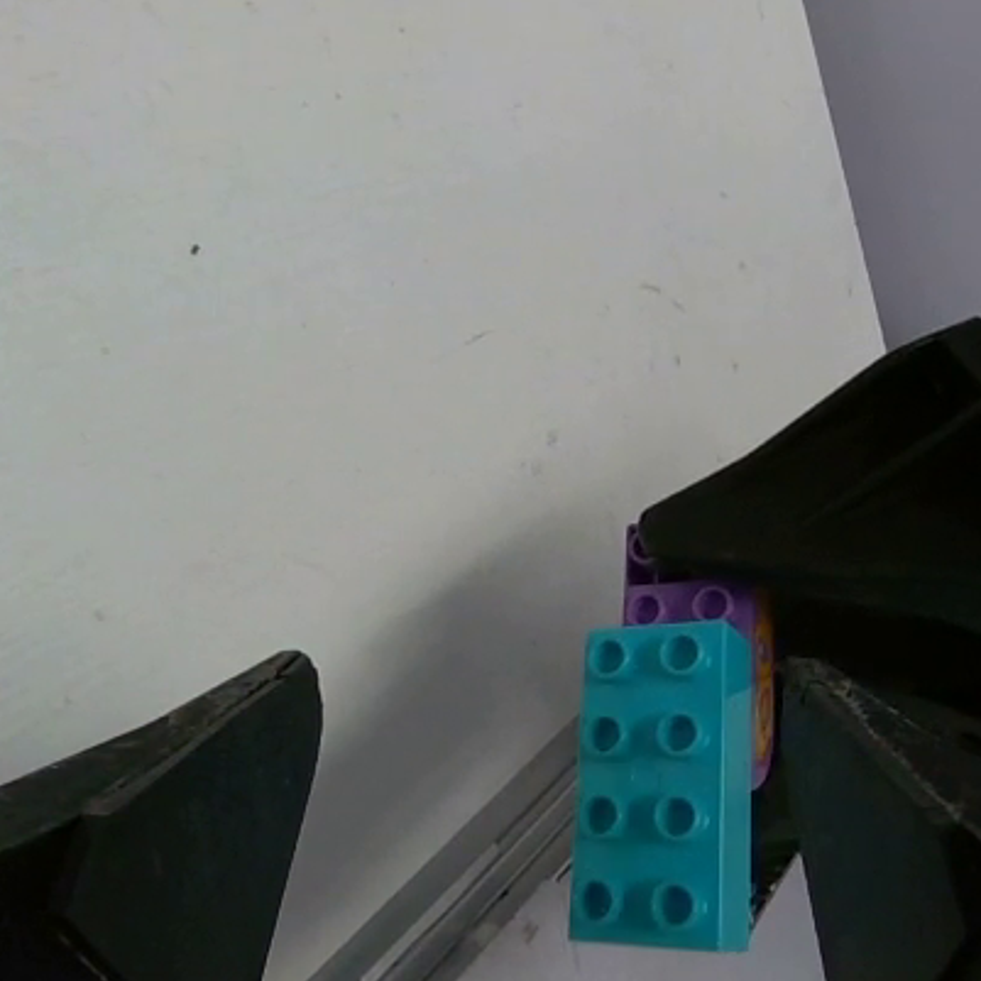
Q1. Where does the teal plastic brick sit laterally compared with the fingertips?
a: left by 21 millimeters
b: right by 21 millimeters
A1. b

